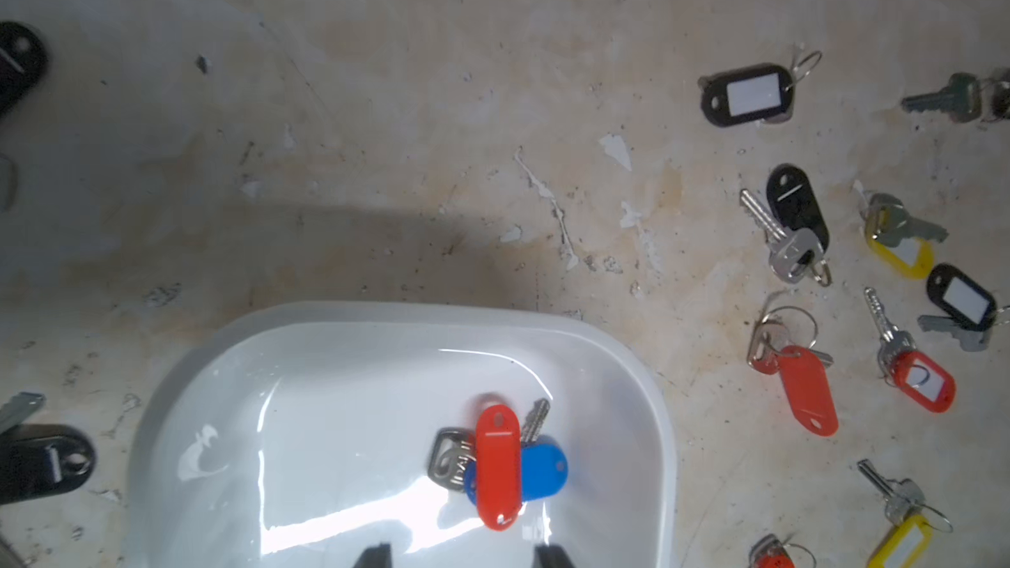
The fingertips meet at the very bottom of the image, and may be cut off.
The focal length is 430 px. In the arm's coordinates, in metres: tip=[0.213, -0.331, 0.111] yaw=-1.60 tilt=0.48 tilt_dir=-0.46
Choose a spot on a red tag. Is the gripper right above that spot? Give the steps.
Red tag: pixel (499, 452)
Going straight down, the gripper lands at: (429, 436)
Gap right in the image ≈ 0.028 m
Gap up in the image ≈ -0.004 m
Image right, in the arm's axes = (cos(yaw), sin(yaw)) = (cos(-1.60), sin(-1.60)) = (-0.029, -1.000)
Image up, in the arm's axes = (-sin(yaw), cos(yaw)) = (1.000, -0.029)
Move = gap right × image right + gap up × image up = 0.028 × (-0.029, -1.000) + (-0.004) × (1.000, -0.029) = (-0.005, -0.028) m
Goal = tip + move = (0.213, -0.331) + (-0.005, -0.028) = (0.208, -0.359) m
Distance to move = √((-0.005)² + (-0.028)²) = 0.028 m
Lined up (within 0.02 m)? 0.028 ≥ 0.02, so no
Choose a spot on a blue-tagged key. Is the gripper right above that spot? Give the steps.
Blue-tagged key: pixel (546, 470)
Going straight down, the gripper lands at: (429, 436)
Gap right in the image ≈ 0.051 m
Gap up in the image ≈ -0.016 m
Image right, in the arm's axes = (cos(yaw), sin(yaw)) = (cos(-1.60), sin(-1.60)) = (-0.029, -1.000)
Image up, in the arm's axes = (-sin(yaw), cos(yaw)) = (1.000, -0.029)
Move = gap right × image right + gap up × image up = 0.051 × (-0.029, -1.000) + (-0.016) × (1.000, -0.029) = (-0.017, -0.051) m
Goal = tip + move = (0.213, -0.331) + (-0.017, -0.051) = (0.196, -0.382) m
Distance to move = √((-0.017)² + (-0.051)²) = 0.054 m
Lined up (within 0.02 m)? 0.054 ≥ 0.02, so no
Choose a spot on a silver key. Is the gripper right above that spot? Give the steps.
Silver key: pixel (798, 244)
Going straight down, the gripper lands at: (429, 436)
Gap right in the image ≈ 0.190 m
Gap up in the image ≈ 0.085 m
Image right, in the arm's axes = (cos(yaw), sin(yaw)) = (cos(-1.60), sin(-1.60)) = (-0.029, -1.000)
Image up, in the arm's axes = (-sin(yaw), cos(yaw)) = (1.000, -0.029)
Move = gap right × image right + gap up × image up = 0.190 × (-0.029, -1.000) + 0.085 × (1.000, -0.029) = (0.079, -0.192) m
Goal = tip + move = (0.213, -0.331) + (0.079, -0.192) = (0.292, -0.523) m
Distance to move = √(0.079² + (-0.192)²) = 0.208 m
Lined up (within 0.02 m)? 0.208 ≥ 0.02, so no
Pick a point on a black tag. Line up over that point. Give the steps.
Black tag: pixel (955, 292)
Going straight down, the gripper lands at: (429, 436)
Gap right in the image ≈ 0.302 m
Gap up in the image ≈ 0.062 m
Image right, in the arm's axes = (cos(yaw), sin(yaw)) = (cos(-1.60), sin(-1.60)) = (-0.029, -1.000)
Image up, in the arm's axes = (-sin(yaw), cos(yaw)) = (1.000, -0.029)
Move = gap right × image right + gap up × image up = 0.302 × (-0.029, -1.000) + 0.062 × (1.000, -0.029) = (0.053, -0.304) m
Goal = tip + move = (0.213, -0.331) + (0.053, -0.304) = (0.266, -0.635) m
Distance to move = √(0.053² + (-0.304)²) = 0.309 m
Lined up to begin with (within 0.02 m)? 0.309 ≥ 0.02, so no
